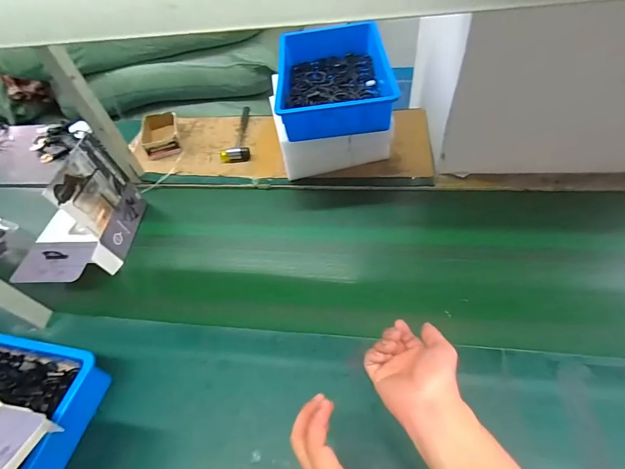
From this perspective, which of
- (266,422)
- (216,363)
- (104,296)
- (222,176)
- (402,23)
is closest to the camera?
(266,422)

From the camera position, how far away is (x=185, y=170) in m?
0.982

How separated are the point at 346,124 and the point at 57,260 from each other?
27.36 inches

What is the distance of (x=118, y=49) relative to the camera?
5.463ft

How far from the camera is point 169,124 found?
3.583ft

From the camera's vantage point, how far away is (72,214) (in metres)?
0.674

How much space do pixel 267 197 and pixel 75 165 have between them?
42.7 cm

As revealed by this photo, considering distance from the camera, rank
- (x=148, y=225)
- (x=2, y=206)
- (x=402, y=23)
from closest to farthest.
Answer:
(x=148, y=225)
(x=402, y=23)
(x=2, y=206)

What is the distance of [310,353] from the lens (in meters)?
0.601

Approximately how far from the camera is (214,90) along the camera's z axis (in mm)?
1805

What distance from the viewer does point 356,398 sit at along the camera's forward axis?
563 mm

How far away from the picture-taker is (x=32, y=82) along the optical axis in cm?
198.7

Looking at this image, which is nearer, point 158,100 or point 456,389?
point 456,389

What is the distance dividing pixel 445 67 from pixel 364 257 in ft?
1.625

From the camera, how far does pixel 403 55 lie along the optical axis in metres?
1.264

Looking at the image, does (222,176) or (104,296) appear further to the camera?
(222,176)

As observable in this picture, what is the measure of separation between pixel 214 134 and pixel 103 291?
0.591 m

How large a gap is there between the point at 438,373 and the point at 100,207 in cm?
76.2

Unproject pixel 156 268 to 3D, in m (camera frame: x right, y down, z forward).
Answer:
(-0.382, 0.083, 0.802)

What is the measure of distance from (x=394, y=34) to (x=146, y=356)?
4.311ft

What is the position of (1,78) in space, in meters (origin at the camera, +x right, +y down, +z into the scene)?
(-1.796, -0.901, 1.890)

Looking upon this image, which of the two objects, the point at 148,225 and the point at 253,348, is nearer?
the point at 253,348

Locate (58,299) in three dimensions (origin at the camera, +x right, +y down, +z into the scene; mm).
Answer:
(-546, 139, 704)
